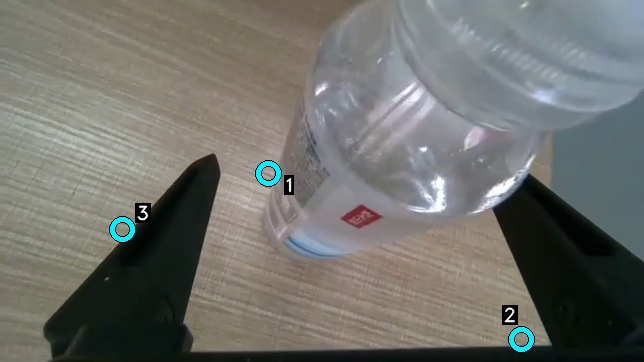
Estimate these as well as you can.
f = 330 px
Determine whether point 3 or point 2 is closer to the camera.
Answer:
point 3
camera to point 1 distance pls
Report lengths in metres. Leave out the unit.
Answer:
0.242
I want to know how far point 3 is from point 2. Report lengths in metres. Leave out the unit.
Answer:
0.303
